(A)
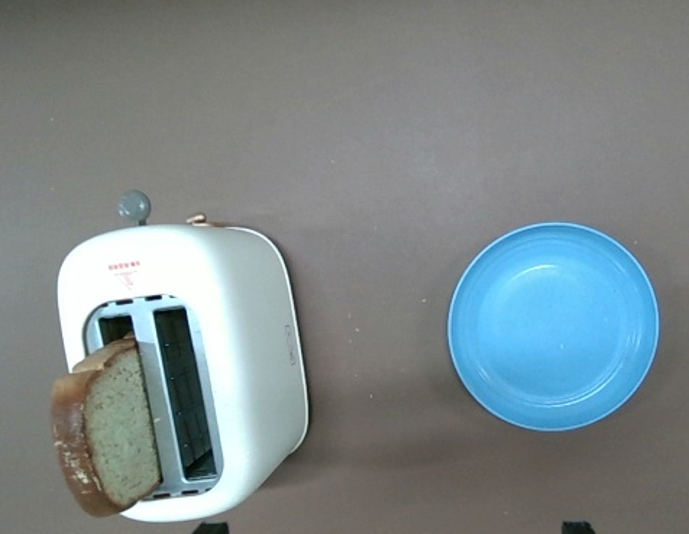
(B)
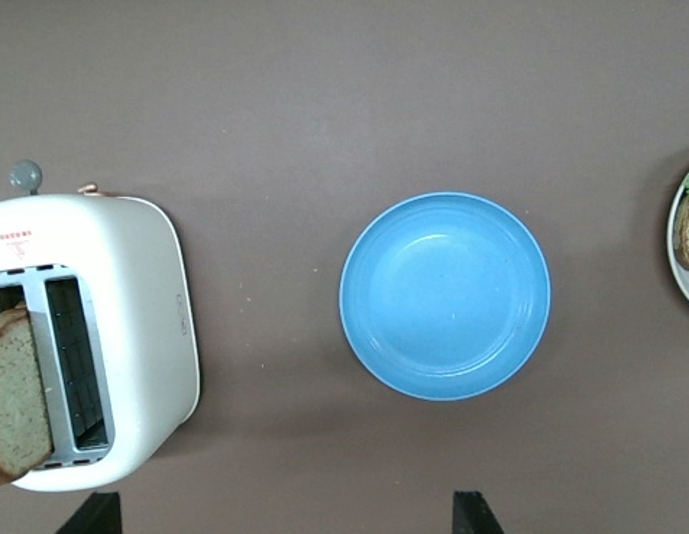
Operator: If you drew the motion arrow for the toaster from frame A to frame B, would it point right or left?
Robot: left
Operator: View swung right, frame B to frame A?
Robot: no
